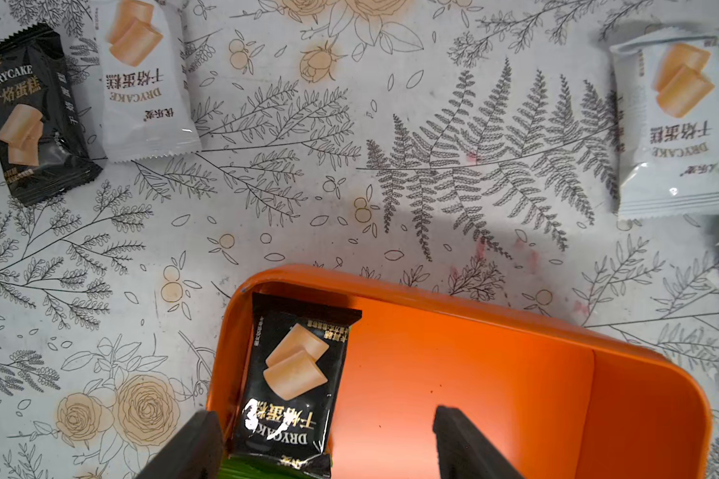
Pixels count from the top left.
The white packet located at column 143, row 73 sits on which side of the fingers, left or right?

left

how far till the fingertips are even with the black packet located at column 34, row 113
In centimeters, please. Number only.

12.4

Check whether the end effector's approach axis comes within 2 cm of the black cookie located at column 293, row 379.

Nope

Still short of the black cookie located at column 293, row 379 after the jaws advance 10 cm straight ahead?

Nope

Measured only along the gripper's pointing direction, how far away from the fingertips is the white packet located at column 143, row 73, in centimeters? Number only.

13.1

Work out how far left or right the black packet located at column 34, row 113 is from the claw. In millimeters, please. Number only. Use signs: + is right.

-156

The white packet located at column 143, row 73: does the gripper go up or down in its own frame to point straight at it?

up

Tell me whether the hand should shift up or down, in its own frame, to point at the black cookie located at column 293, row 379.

down

